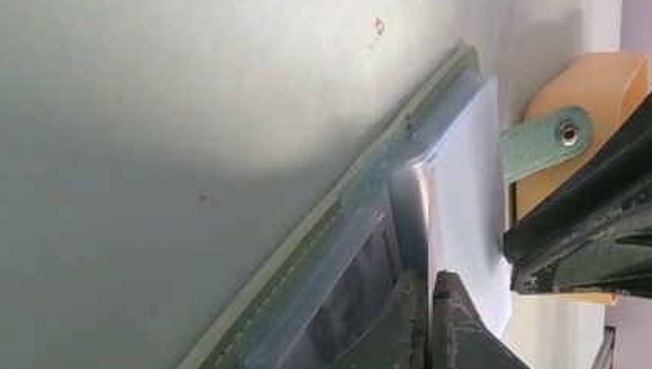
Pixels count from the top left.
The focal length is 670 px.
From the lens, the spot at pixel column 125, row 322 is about 0.103m away.
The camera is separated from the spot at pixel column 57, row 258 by 0.092m.
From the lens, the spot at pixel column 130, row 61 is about 0.101m away.
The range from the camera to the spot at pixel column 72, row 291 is 0.094m.
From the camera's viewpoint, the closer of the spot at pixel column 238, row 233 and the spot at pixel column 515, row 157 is the spot at pixel column 238, row 233.
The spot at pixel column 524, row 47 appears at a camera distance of 0.293m.
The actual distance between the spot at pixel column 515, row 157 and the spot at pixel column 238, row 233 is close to 0.153m.
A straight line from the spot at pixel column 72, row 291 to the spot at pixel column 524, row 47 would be 0.245m long.
